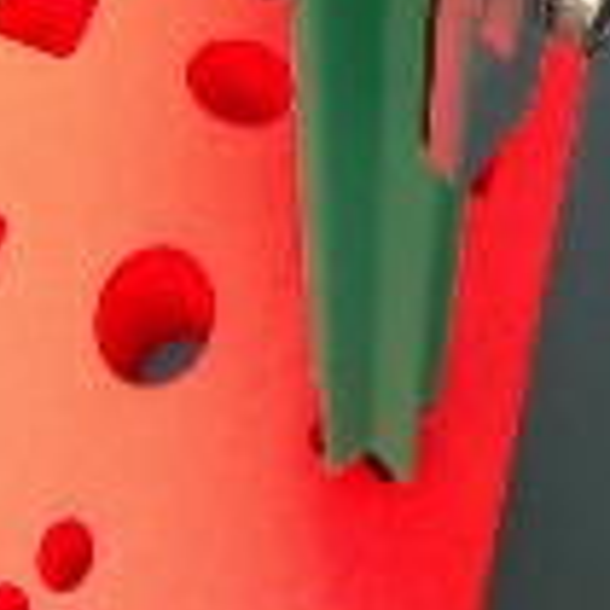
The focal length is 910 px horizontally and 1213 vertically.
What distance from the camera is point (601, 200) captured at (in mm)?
340

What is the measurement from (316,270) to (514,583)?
15.2 cm

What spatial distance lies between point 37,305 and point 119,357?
29mm

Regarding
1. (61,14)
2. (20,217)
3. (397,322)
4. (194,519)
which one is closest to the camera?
(397,322)

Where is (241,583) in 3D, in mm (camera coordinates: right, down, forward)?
(-17, 55, 247)

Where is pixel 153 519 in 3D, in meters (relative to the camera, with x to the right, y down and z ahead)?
(-0.041, 0.043, 0.253)

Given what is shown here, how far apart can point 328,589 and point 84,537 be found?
0.227 feet

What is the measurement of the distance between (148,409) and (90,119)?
8.1 cm

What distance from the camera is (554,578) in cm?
29.4

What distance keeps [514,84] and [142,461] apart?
16.3cm

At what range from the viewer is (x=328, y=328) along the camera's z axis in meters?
0.189

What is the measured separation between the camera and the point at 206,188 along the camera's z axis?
0.289 metres

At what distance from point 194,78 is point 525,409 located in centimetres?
14.3

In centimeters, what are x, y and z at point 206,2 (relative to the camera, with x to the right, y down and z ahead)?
(-3.5, -8.0, 31.5)

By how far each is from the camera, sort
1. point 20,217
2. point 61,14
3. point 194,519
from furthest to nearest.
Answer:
point 61,14
point 20,217
point 194,519

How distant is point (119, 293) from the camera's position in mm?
286

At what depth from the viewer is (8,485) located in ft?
0.846

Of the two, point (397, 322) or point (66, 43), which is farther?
point (66, 43)

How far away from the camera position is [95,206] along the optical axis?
0.288m

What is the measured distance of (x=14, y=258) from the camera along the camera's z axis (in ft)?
0.926

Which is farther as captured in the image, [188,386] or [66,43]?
[66,43]

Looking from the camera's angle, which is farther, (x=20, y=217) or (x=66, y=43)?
(x=66, y=43)

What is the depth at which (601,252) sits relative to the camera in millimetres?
333
